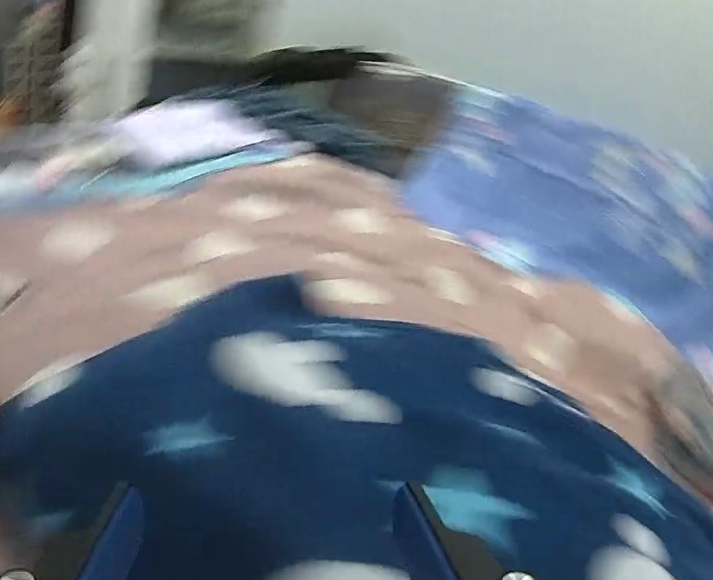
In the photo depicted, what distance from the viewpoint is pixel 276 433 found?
0.731 ft

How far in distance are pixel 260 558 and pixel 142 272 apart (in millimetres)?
414

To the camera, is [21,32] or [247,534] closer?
[247,534]

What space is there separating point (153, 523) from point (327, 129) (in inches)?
49.26

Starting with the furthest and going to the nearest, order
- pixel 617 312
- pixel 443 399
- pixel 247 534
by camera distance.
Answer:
1. pixel 617 312
2. pixel 443 399
3. pixel 247 534

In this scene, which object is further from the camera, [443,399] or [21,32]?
[21,32]

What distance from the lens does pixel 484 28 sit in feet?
4.41

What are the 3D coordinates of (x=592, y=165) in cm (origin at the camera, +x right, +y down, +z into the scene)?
(60.4, -32.8, 109.3)

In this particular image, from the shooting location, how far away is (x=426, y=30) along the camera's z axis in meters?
1.47

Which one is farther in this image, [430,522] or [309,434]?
[309,434]

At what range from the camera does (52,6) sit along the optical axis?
123.75 inches

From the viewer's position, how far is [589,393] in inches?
24.54

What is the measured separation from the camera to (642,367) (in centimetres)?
63.1

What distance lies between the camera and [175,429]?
20.8 cm

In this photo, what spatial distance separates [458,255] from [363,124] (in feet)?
2.31

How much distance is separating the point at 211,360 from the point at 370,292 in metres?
0.30

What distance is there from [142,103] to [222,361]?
307.4cm

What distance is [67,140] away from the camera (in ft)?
2.71

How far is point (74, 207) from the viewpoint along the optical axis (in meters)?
0.59

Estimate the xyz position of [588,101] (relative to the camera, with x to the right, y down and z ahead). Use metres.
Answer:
(0.675, -0.550, 1.192)

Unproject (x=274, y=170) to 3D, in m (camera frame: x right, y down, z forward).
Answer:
(-0.143, -0.222, 0.863)

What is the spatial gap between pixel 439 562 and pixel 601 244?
3.676 ft

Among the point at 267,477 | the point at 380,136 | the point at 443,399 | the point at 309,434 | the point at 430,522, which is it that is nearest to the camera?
the point at 430,522
